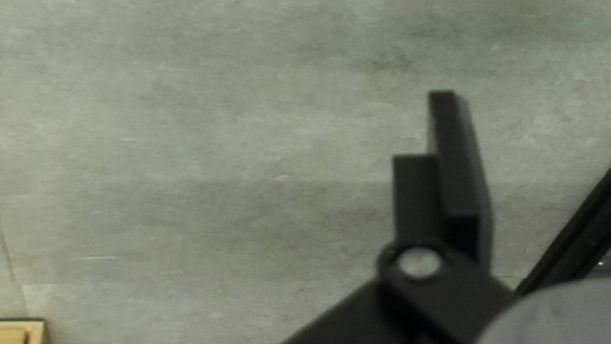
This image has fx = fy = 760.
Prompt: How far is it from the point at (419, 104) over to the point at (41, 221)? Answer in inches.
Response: 7.6

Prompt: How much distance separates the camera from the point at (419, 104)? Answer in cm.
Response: 32.5

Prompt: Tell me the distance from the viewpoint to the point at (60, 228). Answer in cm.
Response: 39.1

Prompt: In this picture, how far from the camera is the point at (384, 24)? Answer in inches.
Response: 11.2

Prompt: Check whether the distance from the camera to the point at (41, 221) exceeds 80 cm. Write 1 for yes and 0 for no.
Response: 0

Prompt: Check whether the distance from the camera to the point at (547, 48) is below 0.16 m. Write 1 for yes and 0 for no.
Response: 0

